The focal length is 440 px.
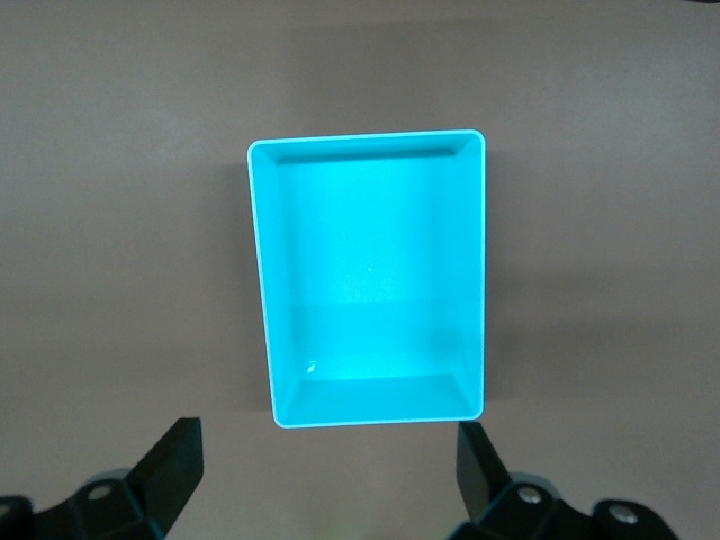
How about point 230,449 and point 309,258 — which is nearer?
point 309,258

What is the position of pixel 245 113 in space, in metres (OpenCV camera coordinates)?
(-0.142, -0.193, 0.528)

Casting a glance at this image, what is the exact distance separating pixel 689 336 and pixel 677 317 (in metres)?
0.032

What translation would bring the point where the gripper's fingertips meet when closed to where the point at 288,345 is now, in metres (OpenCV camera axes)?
(-0.083, 0.034, 0.387)

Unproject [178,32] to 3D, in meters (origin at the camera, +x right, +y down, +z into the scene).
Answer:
(-0.219, -0.284, 0.511)

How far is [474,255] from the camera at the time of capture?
1.520 feet

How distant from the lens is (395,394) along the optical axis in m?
0.544

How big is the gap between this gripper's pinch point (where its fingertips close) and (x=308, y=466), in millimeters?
504

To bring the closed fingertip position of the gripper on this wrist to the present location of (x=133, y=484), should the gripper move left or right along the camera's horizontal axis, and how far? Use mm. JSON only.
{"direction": "left", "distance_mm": 50}

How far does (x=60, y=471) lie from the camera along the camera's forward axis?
61.9 cm

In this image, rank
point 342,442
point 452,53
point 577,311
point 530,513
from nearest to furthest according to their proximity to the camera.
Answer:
point 530,513 < point 452,53 < point 577,311 < point 342,442

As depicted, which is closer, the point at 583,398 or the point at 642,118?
the point at 642,118

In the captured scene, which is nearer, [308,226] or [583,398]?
[308,226]

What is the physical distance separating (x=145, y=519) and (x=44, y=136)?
596 millimetres

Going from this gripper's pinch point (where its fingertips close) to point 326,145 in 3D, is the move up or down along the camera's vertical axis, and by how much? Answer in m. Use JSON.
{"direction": "up", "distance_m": 0.196}

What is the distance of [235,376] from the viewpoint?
1.938ft

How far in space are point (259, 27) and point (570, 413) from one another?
63.9 centimetres

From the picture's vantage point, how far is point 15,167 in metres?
0.541

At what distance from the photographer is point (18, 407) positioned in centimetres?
60.1

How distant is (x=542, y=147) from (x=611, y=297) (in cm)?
21.6

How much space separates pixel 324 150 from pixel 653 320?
47.9cm

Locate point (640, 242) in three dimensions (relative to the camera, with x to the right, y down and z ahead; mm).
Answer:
(356, -38, 553)

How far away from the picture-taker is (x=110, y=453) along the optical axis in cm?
61.3

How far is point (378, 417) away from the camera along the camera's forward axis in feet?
1.604

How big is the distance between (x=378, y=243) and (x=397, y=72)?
8.13 inches

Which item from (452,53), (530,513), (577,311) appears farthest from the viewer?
(577,311)

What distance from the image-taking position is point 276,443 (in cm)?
60.9
